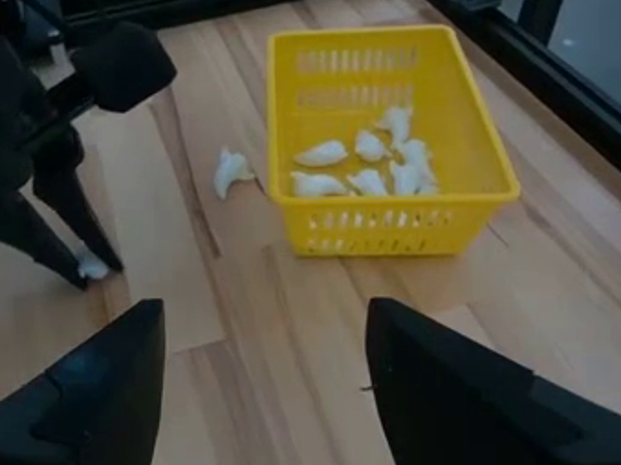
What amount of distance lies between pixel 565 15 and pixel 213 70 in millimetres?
1966

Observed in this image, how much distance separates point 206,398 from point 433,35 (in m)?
0.255

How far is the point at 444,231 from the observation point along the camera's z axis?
30.9 cm

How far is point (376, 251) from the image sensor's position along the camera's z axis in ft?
1.062

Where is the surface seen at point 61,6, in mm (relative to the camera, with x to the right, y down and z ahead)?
(-207, -189, 465)

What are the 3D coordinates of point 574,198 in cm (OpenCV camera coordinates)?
(14.7, -2.0, 36.7)

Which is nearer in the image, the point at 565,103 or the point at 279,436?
the point at 279,436

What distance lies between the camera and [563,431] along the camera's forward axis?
66mm

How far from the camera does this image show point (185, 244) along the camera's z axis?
33.1 centimetres

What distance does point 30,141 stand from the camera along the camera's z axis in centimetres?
21.2

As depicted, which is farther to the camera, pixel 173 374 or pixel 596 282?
pixel 596 282

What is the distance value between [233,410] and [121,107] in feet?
0.478

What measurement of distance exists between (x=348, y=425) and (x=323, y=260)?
0.092 metres

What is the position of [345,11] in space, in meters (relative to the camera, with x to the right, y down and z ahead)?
(0.027, -0.184, 0.503)

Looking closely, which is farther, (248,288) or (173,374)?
(248,288)

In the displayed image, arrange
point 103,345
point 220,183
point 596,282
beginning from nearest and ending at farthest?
point 103,345
point 596,282
point 220,183

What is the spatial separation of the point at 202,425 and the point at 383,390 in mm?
182

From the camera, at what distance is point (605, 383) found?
0.949ft

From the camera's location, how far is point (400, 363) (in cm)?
9.4

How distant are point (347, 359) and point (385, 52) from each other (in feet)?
0.661

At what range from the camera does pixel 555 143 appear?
1.309ft

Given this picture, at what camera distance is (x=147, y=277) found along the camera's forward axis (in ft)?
1.032

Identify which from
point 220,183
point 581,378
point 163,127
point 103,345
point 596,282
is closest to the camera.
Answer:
point 103,345
